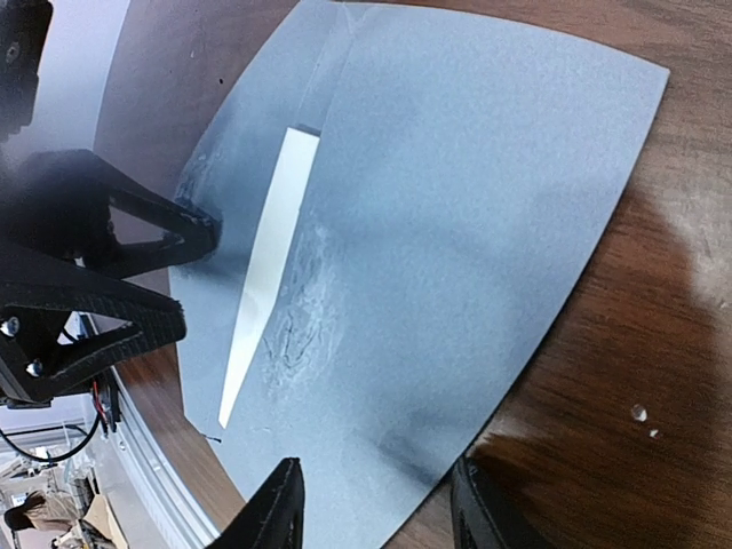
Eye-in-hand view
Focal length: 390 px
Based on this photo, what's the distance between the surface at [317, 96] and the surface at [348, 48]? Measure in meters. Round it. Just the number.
0.02
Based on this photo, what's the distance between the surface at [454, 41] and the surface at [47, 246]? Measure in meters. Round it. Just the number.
0.17
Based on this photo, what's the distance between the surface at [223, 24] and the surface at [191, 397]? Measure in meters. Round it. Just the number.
0.21
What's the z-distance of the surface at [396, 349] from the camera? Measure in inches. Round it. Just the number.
4
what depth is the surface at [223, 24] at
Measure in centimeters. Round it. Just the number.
18
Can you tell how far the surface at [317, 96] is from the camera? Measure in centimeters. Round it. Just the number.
13
